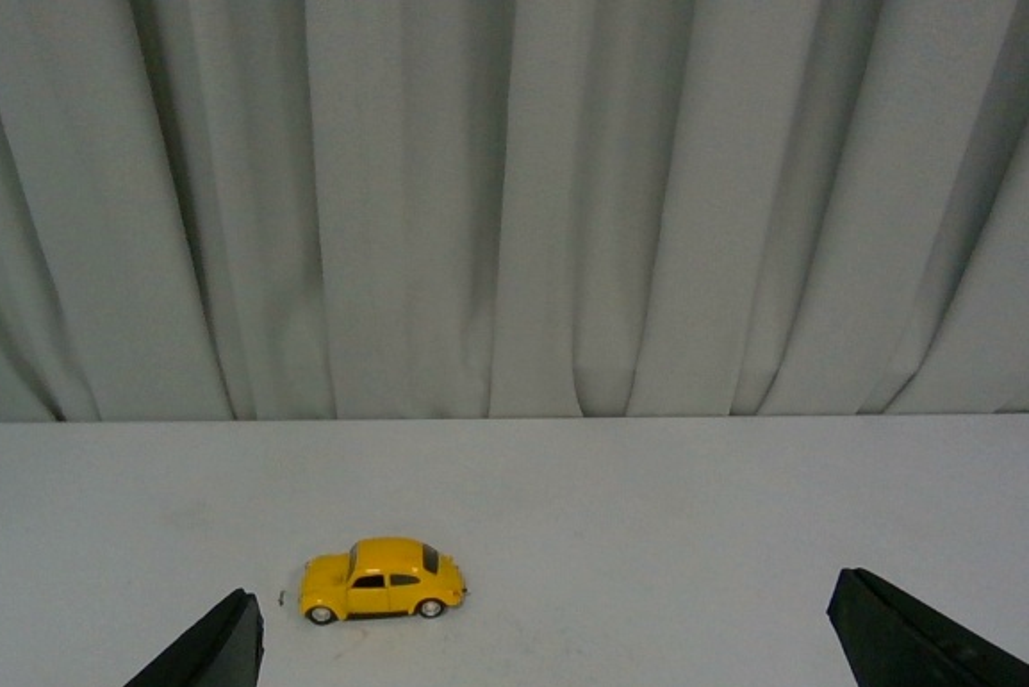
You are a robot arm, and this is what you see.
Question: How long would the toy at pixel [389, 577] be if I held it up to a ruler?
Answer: It measures roughly 9.2 cm.

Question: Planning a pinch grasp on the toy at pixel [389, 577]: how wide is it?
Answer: About 4.4 cm.

